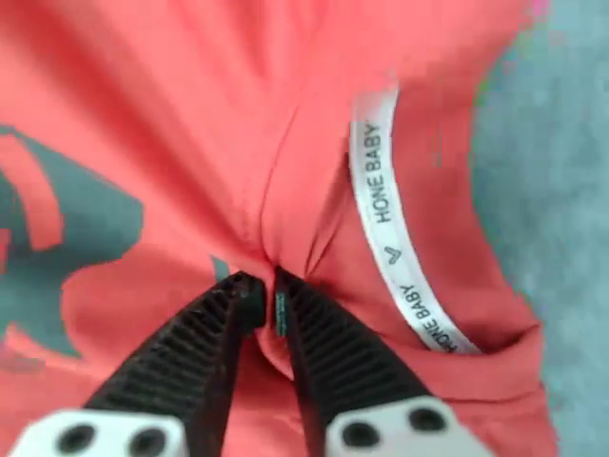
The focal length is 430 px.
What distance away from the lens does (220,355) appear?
0.095 metres

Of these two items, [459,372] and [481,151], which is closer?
[481,151]

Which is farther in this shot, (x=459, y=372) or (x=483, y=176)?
(x=459, y=372)

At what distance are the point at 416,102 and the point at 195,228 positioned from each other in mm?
64

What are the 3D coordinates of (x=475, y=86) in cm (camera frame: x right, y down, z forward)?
(3.7, -2.8, 9.1)

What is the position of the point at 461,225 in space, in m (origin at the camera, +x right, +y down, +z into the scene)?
(0.041, 0.001, 0.109)

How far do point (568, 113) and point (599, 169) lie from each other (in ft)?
0.057

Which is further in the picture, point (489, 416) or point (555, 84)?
point (489, 416)

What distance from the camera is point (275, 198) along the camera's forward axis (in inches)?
4.34

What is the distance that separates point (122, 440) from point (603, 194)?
0.380 feet

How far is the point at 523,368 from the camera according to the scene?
0.409 ft

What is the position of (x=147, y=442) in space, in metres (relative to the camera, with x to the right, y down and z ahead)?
(-0.025, 0.037, 0.073)

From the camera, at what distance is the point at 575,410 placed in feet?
0.491

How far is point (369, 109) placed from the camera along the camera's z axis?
9.6cm

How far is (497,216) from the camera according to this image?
0.109m

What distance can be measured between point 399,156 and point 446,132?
11 mm

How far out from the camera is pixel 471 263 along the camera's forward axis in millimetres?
114

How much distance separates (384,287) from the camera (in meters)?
0.119

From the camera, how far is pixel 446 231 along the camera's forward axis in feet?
0.361

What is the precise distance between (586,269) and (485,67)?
0.066m

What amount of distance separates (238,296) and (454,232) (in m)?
0.058
